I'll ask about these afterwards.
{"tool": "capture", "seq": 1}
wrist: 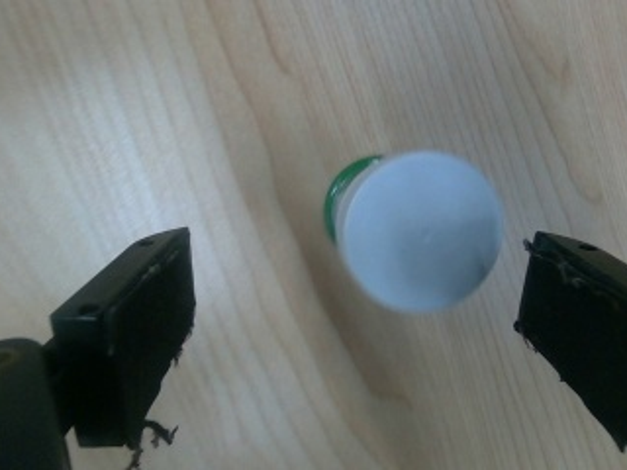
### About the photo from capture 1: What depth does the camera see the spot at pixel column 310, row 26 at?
Looks like 14.6 cm.

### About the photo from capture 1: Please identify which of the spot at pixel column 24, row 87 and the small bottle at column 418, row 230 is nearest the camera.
Looks like the small bottle at column 418, row 230.

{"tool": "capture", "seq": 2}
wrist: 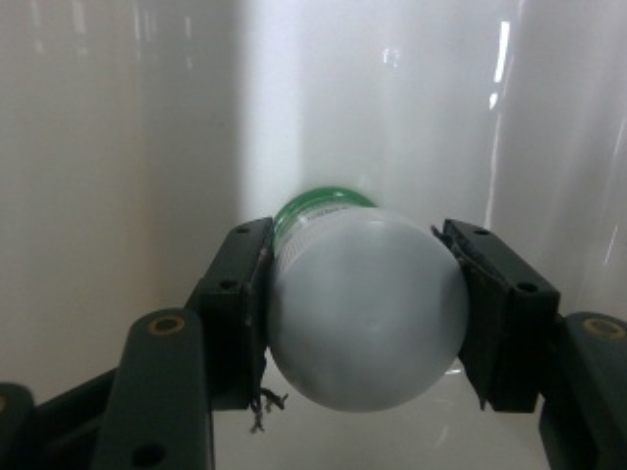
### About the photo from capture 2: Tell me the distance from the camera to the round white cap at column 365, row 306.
The camera is 8.3 cm from the round white cap at column 365, row 306.

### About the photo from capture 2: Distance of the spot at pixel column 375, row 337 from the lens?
Close to 8.3 cm.

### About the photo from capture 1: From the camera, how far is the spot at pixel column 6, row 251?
Maybe 15.1 cm.

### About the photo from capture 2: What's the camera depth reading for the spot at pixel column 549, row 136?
13.2 cm from the camera.

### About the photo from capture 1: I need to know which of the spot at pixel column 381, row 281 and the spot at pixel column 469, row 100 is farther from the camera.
The spot at pixel column 469, row 100 is further away.

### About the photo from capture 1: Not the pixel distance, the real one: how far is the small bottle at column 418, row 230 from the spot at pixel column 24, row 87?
Best guess: 13.8 cm.

